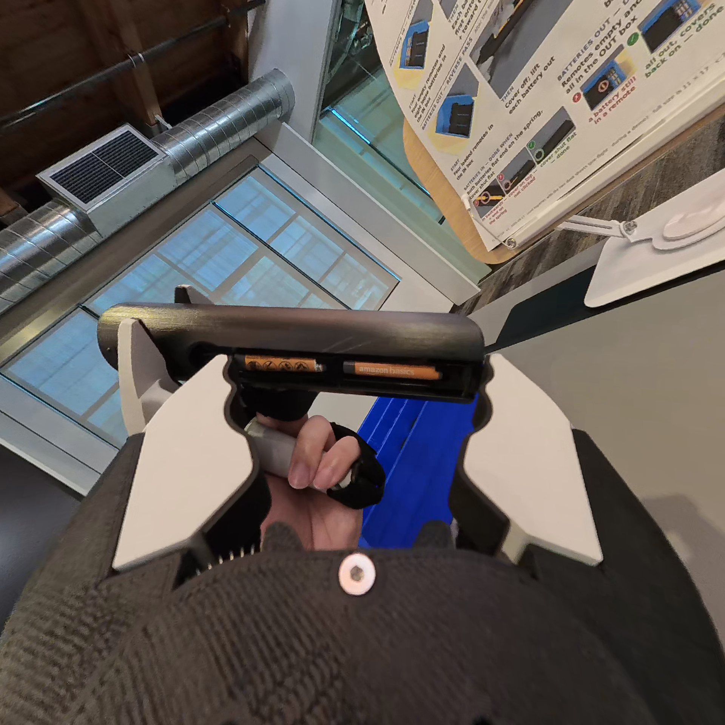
Which sits closer to the camera, the point at column 205, row 251 or the point at column 97, row 415, in this frame? the point at column 97, row 415
Which sits closer to the camera, the point at column 709, row 157 or the point at column 270, row 356, in this frame? the point at column 270, row 356
Which sits closer to the camera, the point at column 679, row 333 or the point at column 635, row 307, in this frame? the point at column 679, row 333
Find the distance between the point at column 94, row 81 and the camera. (in feet) A rough figure will do. roughly 6 feet
